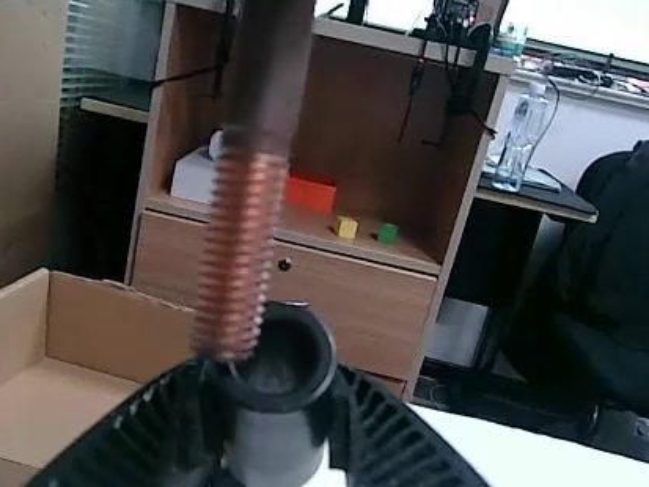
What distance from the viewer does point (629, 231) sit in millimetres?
1850

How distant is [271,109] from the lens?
102mm

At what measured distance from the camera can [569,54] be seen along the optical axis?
2.47m

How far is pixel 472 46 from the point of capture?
1.46 m

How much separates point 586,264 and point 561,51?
3.046ft

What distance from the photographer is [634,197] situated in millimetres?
1867

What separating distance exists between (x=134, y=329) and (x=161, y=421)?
30.8cm

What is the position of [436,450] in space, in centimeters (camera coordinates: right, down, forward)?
(1.7, 3.1, 10.6)

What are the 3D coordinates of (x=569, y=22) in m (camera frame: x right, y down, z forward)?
(0.820, -0.738, 2.447)

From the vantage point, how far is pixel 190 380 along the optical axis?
12.1 centimetres

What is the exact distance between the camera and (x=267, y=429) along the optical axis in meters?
0.12

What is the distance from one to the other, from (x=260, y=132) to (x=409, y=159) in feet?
5.07

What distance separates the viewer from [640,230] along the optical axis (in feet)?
6.05

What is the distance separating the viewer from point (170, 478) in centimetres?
10.1

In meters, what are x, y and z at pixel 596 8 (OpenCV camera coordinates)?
(0.900, -0.778, 2.429)

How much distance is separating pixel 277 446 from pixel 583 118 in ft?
7.68

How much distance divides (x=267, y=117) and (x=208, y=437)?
0.06m
